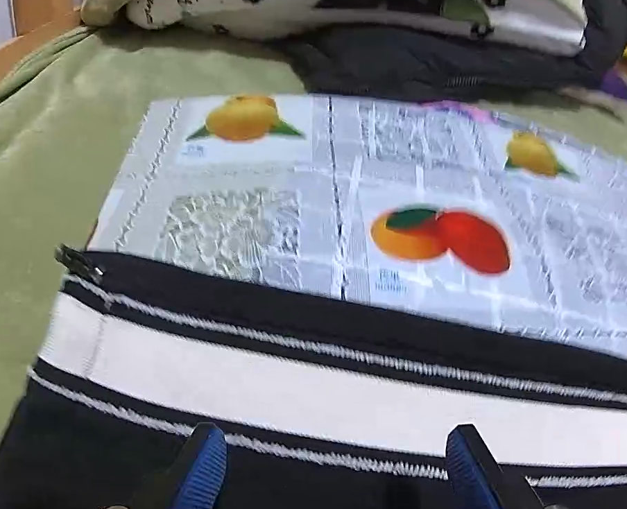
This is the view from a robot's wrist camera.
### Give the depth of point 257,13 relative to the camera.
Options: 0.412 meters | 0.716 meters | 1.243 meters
0.412 meters

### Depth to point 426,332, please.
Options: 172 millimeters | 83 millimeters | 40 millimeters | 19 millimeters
172 millimeters

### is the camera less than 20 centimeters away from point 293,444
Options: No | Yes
Yes

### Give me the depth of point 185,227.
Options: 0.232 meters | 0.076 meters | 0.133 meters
0.232 meters

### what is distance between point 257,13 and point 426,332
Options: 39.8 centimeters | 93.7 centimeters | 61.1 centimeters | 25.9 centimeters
39.8 centimeters

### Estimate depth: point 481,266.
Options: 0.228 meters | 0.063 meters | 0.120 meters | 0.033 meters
0.228 meters

